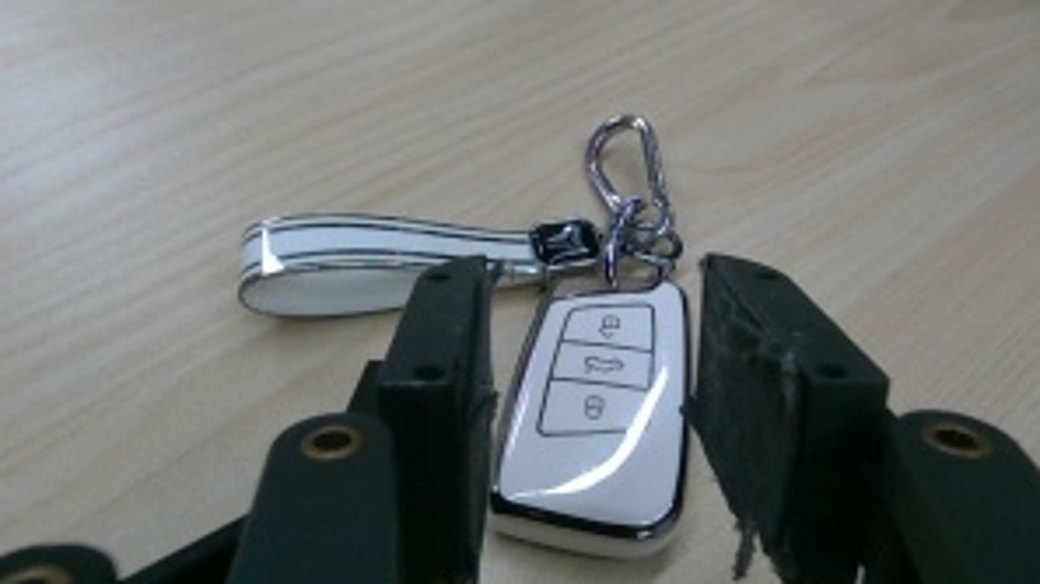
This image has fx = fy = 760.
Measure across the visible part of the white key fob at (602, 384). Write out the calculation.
Actual size ≈ 5.9 cm
Edge pixels: (579, 549), (616, 293)
Size in pixels = √((616 - 579)² + (549 - 293)²) = 259 px
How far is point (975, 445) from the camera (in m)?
0.07
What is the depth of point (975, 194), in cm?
23.8
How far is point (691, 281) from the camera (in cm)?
20.6
